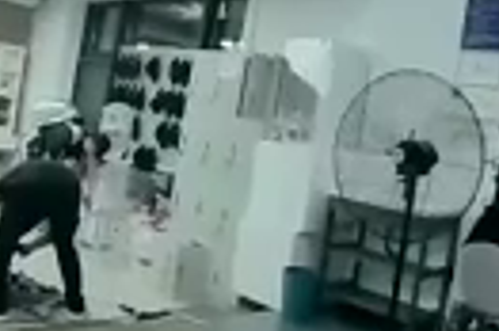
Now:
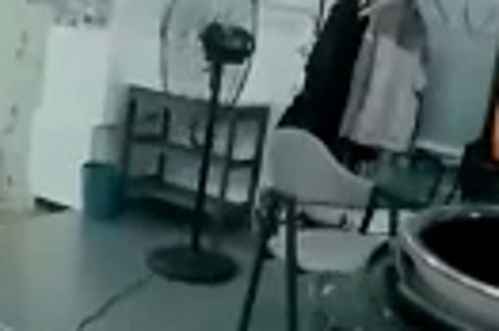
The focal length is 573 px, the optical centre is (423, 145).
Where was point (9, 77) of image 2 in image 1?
[220, 185]
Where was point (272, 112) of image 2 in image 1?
[463, 222]
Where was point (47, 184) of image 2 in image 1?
[250, 284]
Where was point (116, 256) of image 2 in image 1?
out of view
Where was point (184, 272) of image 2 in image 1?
out of view
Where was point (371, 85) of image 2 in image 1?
out of view
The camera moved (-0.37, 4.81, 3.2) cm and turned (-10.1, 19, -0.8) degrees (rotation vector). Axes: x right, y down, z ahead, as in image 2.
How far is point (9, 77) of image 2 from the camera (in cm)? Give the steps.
Same point in image 1: (220, 185)
Lens distortion: too large to triangulate
Estimated depth ≈ 303.4 cm
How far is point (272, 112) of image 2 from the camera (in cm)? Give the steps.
Same point in image 1: (463, 222)
Lens distortion: small
With the camera's turn undone = (463, 222) rotated by (10.1, -19, 0.8) degrees = (269, 120)
Parallax in y = 120 - 112 = 8 px, too small to triangulate
Estimated depth ≈ 314.4 cm
